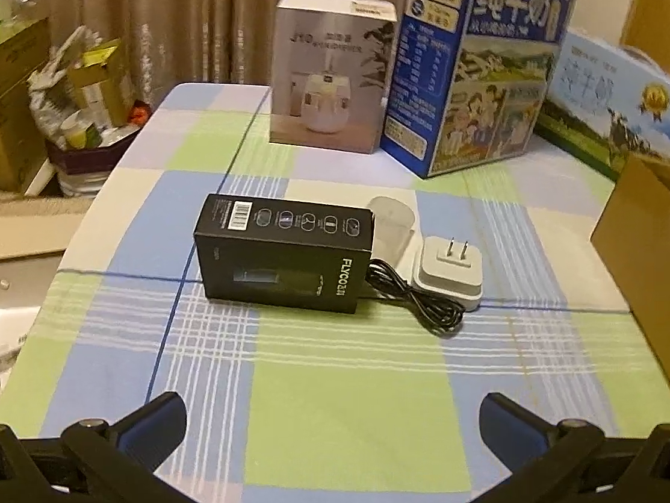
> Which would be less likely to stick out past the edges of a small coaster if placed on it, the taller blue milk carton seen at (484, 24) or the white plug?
the white plug
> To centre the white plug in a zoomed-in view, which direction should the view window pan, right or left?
right
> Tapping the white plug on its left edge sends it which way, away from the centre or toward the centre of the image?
away from the centre
